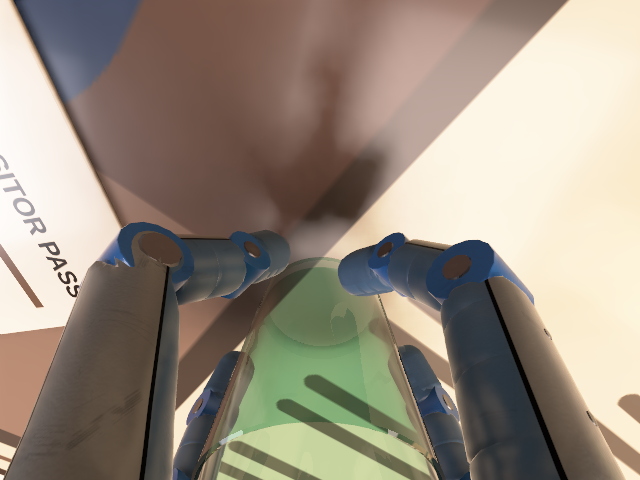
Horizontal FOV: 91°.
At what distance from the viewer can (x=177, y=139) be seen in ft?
0.45

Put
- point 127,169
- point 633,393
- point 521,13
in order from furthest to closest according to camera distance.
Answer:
point 633,393
point 127,169
point 521,13

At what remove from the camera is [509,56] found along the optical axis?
12.2 cm

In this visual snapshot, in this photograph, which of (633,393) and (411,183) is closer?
(411,183)

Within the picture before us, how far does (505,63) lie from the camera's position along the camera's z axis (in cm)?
12.3

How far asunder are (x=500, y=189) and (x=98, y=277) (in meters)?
0.16

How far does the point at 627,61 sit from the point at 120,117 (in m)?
0.21

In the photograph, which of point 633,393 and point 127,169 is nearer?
point 127,169

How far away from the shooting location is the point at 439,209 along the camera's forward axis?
150mm

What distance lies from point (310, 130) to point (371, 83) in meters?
0.03

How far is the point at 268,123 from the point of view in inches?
5.28

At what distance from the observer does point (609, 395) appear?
0.21 meters

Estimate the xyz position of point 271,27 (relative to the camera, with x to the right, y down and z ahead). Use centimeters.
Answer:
(-1.8, -8.1, 11.9)

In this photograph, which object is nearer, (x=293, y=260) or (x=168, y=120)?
(x=168, y=120)

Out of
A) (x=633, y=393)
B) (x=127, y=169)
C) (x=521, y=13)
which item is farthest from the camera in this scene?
(x=633, y=393)

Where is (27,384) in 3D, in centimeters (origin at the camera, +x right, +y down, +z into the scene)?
(-19.5, 9.6, 20.9)

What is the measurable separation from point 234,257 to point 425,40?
0.11m

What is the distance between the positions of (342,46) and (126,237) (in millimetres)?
106

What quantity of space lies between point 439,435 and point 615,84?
0.16 meters

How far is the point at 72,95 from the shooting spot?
130 mm

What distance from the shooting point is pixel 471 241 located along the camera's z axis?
7.6 centimetres

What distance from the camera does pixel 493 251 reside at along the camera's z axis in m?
0.07

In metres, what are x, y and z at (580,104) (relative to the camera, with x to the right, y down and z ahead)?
(0.108, -0.056, 0.129)
